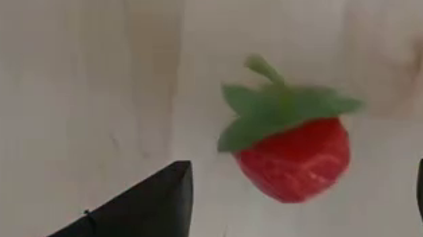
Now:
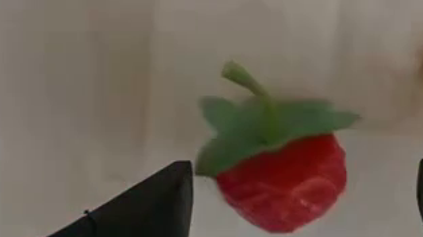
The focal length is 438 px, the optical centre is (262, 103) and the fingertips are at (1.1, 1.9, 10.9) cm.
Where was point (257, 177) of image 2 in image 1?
[272, 153]
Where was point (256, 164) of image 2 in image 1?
[271, 142]
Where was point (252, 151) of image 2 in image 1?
[268, 131]
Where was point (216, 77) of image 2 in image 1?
[238, 66]
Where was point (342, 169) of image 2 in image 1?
[346, 147]
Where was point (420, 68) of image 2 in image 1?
[416, 60]
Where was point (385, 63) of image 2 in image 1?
[385, 55]
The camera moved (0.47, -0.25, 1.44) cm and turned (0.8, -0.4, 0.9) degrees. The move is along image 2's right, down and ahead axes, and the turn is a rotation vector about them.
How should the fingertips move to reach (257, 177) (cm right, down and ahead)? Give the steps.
Match in image 1: (272, 153)
Lens distortion: small
Corrected for the turn = (272, 153) rotated by (-0.8, 0.4, -0.9) degrees = (276, 159)
Parallax in x = 276 − 257 = 19 px
Pixels from centre = 276 − 262 = 14 px
Depth = (focal length × move right − pixels from centre × move ahead) / parallax = (438 × 0.47 − 14 × 1.44) / 19 = (205.86 − 20.16) / 19 = 185.7 / 19 = 9.8 cm
Right of the camera = (x − centre x) × depth / focal length = (257 − 262) × 9.8 / 438 = -0.1 cm
Down from the camera = (y − centre y) × depth / focal length = (177 − 103) × 9.8 / 438 = 1.7 cm
Offset = (right, down, depth) − fingertips = (-0.1, 1.7, 9.8) − (1.1, 1.9, 10.9) = (-1.2, -0.2, -1.1) cm
Between the fingers? yes
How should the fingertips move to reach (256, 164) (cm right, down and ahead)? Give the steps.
Match in image 1: (271, 142)
Lens distortion: small
Corrected for the turn = (271, 142) rotated by (-0.8, 0.4, -0.9) degrees = (275, 148)
Parallax in x = 275 − 256 = 19 px
Pixels from centre = 275 − 262 = 13 px
Depth = (focal length × move right − pixels from centre × move ahead) / parallax = (438 × 0.47 − 13 × 1.44) / 19 = (205.86 − 18.72) / 19 = 187.14 / 19 = 9.8 cm
Right of the camera = (x − centre x) × depth / focal length = (256 − 262) × 9.8 / 438 = -0.1 cm
Down from the camera = (y − centre y) × depth / focal length = (164 − 103) × 9.8 / 438 = 1.4 cm
Offset = (right, down, depth) − fingertips = (-0.1, 1.4, 9.8) − (1.1, 1.9, 10.9) = (-1.2, -0.5, -1.1) cm
Between the fingers? yes
